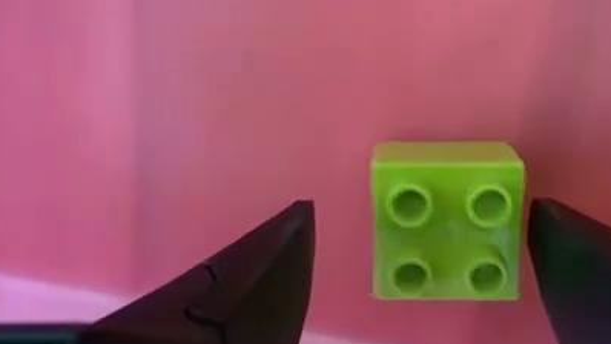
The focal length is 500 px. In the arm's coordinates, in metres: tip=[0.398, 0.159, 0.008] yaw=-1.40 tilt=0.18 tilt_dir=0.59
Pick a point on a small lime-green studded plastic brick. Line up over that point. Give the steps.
Small lime-green studded plastic brick: pixel (449, 186)
Spot straight below the gripper: (426, 218)
Error right in the picture ≈ 0.004 m
Error up in the picture ≈ 0.007 m
Picture right, in the arm's axes = (cos(yaw), sin(yaw)) = (cos(-1.40), sin(-1.40)) = (0.170, -0.985)
Picture up, in the arm's axes = (-sin(yaw), cos(yaw)) = (0.985, 0.170)
Move = error right × picture right + error up × picture up = 0.004 × (0.170, -0.985) + 0.007 × (0.985, 0.170) = (0.008, -0.003) m
Target = tip + move = (0.398, 0.159) + (0.008, -0.003) = (0.406, 0.156) m
Length of the move = √(0.008² + (-0.003)²) = 0.009 m
Lined up already (within 0.02 m)? 0.009 < 0.02, so yes
